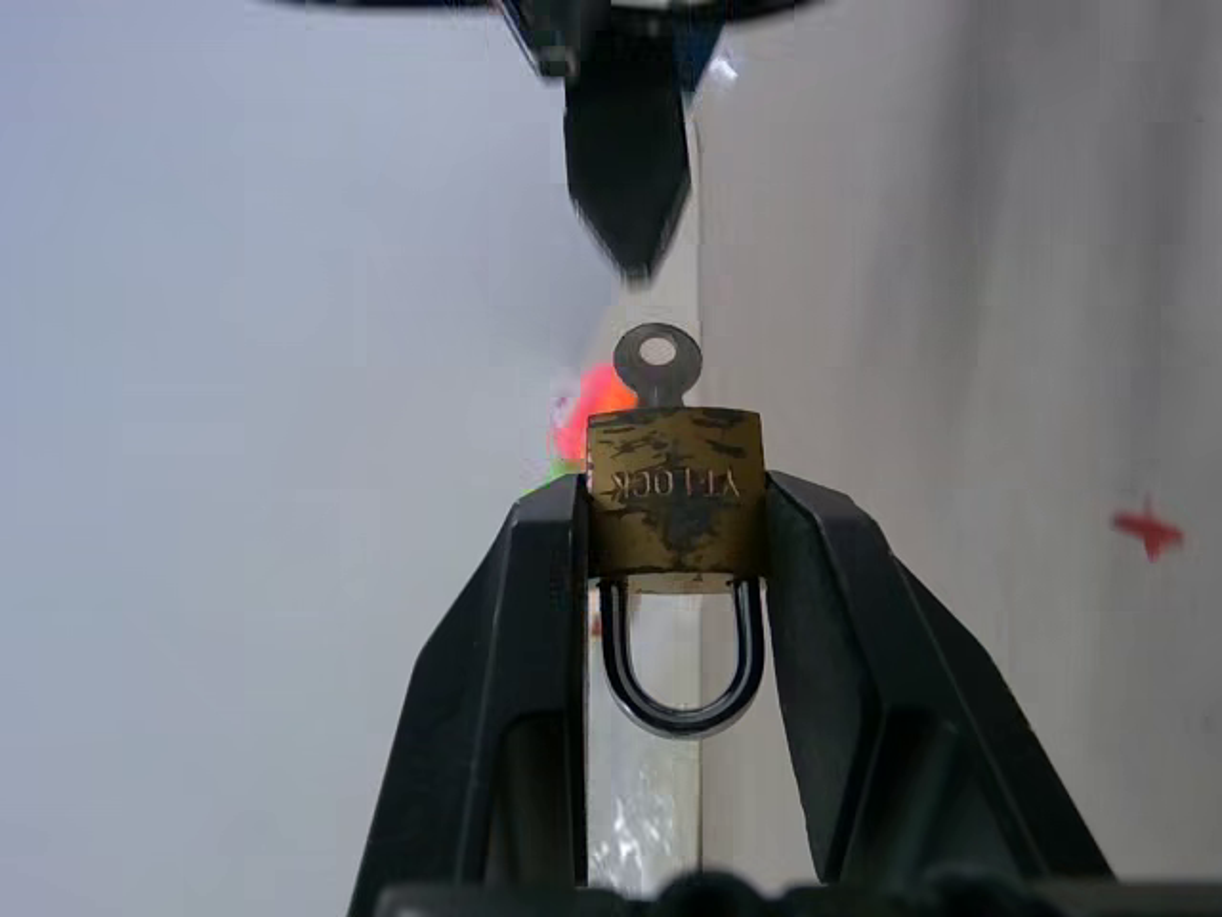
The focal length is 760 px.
1. Width across the brass padlock, please. Give it in inches.
0.9 in
2. how far the brass padlock from the key
Give it in inches.
1.2 in
3. How long do you think the brass padlock is (inches)?
2.2 in
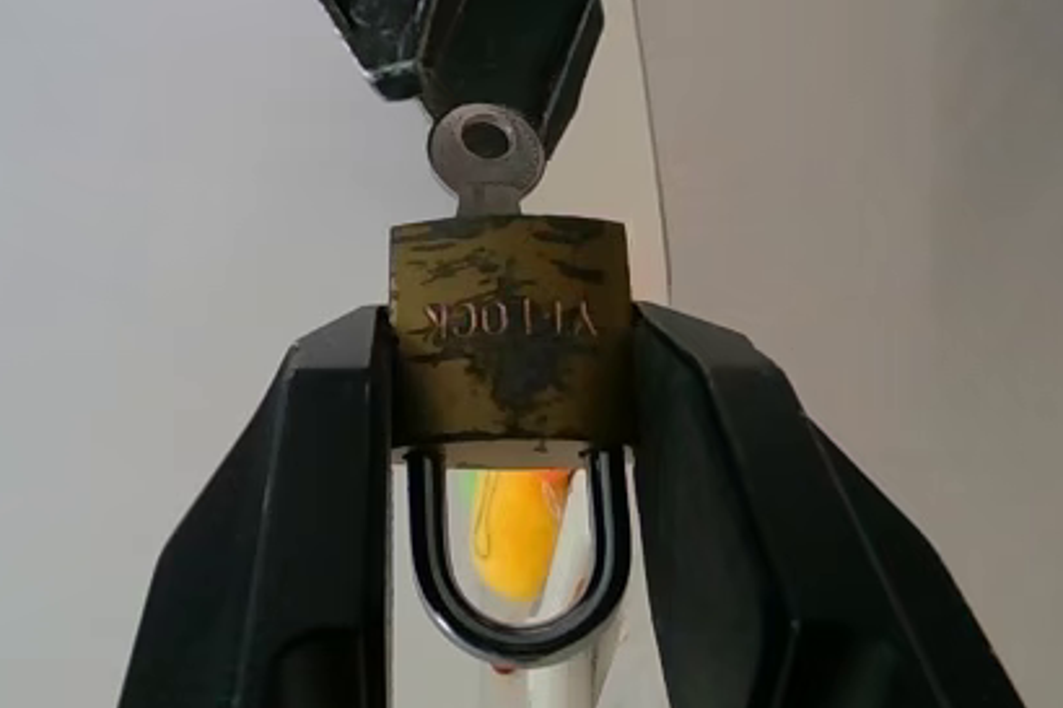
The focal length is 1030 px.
4. Width across the small silvery key, please. Give it in inches.
0.5 in
5. how far the brass padlock from the small silvery key
Give it in inches.
0.8 in
